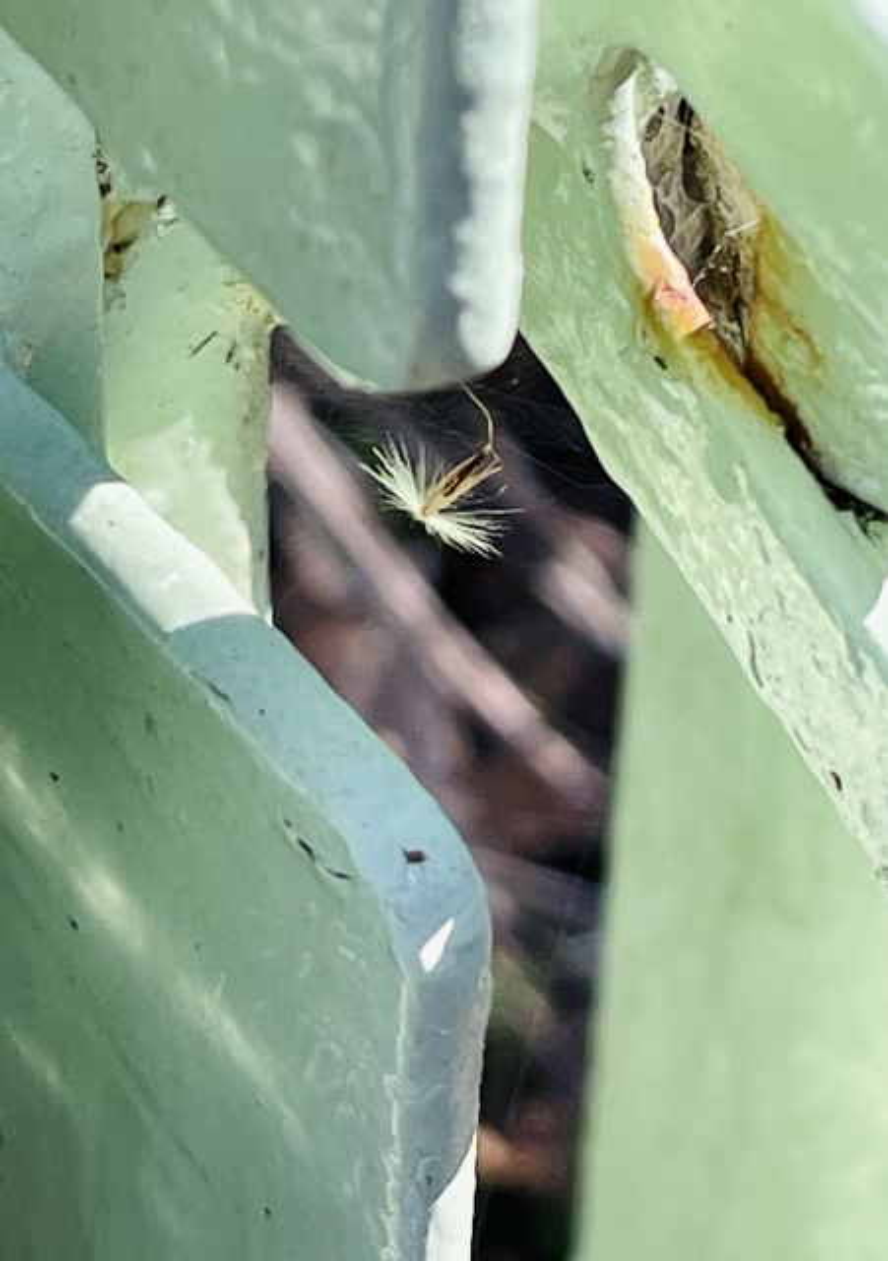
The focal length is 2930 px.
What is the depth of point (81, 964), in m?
0.200
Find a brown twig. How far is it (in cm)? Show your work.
Pixel: (422, 607)
Opposite edges: (272, 410), (599, 800)
Span in the image = √((599 − 272)² + (800 − 410)²) = 509 px
Real span ≈ 4.7 cm
Distance = focal length × real span / span in the image = 2930 × 4.7 / 509 = 27.1 cm
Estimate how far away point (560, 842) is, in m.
0.285
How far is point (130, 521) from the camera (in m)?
0.184
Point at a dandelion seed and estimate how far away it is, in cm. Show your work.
Pixel: (444, 491)
Opposite edges: (377, 448), (503, 530)
Span in the image = √((503 − 377)² + (530 − 448)²) = 150 px
Real span ≈ 1.3 cm
Distance = focal length × real span / span in the image = 2930 × 1.3 / 150 = 25.4 cm
